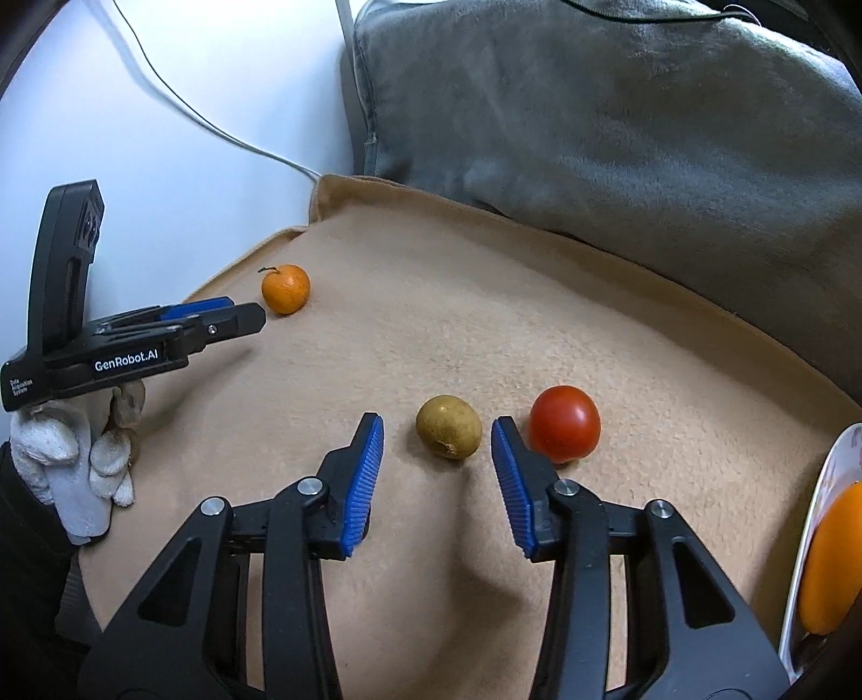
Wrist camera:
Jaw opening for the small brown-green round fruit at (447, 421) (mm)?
29 mm
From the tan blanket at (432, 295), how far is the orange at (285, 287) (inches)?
4.0 in
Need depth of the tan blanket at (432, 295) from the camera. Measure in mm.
210 mm
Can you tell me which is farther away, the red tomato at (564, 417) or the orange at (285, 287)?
The orange
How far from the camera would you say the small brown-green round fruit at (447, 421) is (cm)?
13.2 cm
